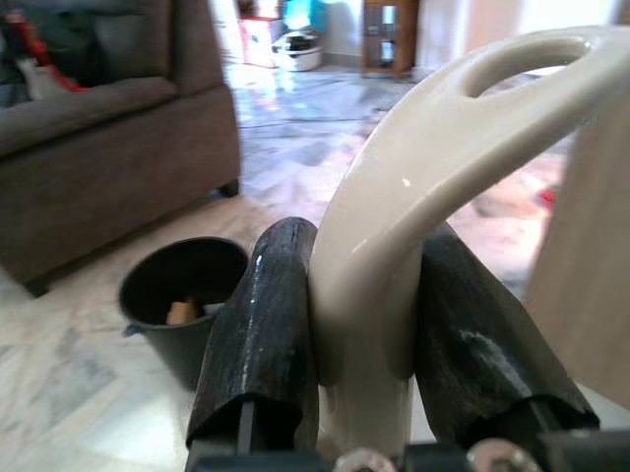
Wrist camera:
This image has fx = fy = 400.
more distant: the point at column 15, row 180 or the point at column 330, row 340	point at column 15, row 180
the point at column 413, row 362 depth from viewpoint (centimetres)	7.5
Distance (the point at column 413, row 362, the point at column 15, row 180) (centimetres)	121.5
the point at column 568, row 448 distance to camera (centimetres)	6.5
